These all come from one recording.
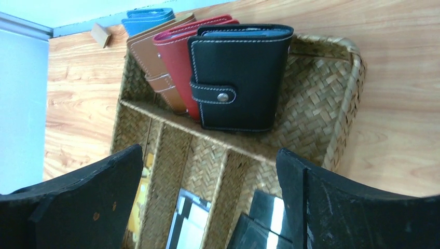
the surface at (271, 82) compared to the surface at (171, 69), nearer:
The surface at (271, 82)
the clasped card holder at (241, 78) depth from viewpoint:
17.9 centimetres
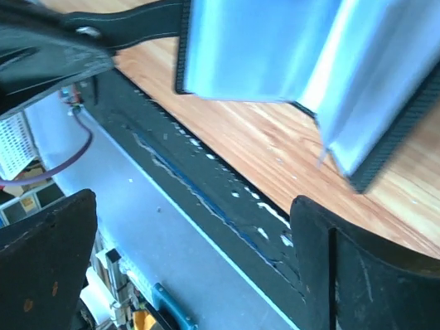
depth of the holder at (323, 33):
18.6 centimetres
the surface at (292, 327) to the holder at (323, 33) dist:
30.0 centimetres
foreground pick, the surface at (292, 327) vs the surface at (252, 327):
The surface at (292, 327)
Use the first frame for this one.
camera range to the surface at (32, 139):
55.4 centimetres
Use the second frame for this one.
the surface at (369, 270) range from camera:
7.5 centimetres
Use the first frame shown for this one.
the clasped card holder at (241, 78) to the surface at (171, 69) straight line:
7.3 centimetres
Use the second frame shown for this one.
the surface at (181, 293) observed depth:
59.0 centimetres
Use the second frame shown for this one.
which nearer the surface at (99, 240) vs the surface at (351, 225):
The surface at (351, 225)
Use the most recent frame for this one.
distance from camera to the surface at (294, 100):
22.5 centimetres
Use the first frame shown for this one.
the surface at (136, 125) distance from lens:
31.1 centimetres
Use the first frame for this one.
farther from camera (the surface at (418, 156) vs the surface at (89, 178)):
The surface at (418, 156)
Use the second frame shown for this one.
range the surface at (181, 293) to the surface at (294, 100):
45.8 centimetres
